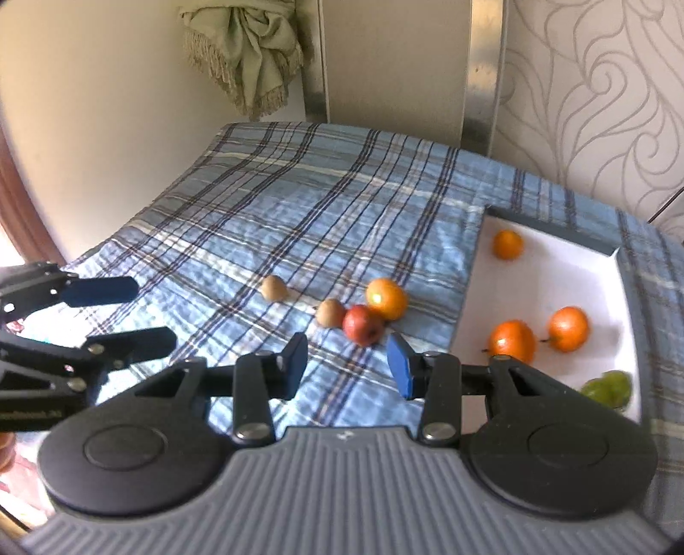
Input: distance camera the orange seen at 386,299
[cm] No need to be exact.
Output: about 25 cm
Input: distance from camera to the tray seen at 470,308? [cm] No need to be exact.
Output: about 27 cm
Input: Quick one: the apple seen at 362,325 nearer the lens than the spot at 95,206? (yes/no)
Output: yes
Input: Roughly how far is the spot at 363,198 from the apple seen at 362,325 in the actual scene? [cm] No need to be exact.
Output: about 21 cm
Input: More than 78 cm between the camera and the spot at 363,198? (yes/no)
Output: no
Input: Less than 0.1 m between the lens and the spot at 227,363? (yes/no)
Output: no
